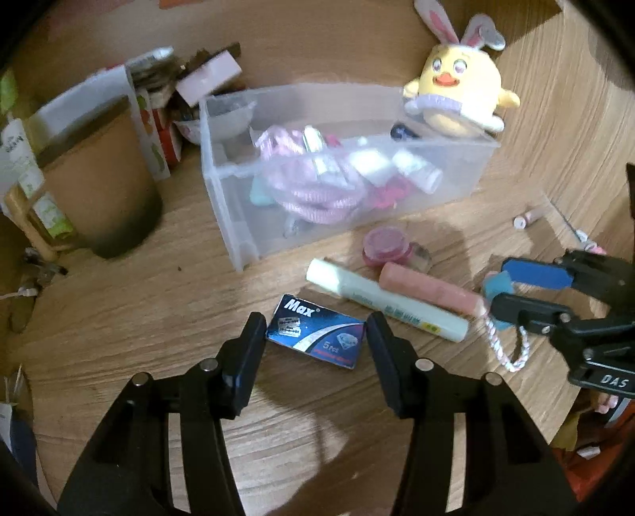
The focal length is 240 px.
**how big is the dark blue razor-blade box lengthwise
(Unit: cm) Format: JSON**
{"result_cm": 5.0}

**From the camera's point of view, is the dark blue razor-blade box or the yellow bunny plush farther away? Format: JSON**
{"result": "yellow bunny plush"}

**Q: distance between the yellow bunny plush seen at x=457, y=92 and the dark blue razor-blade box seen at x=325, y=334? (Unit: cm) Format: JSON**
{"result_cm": 37.9}

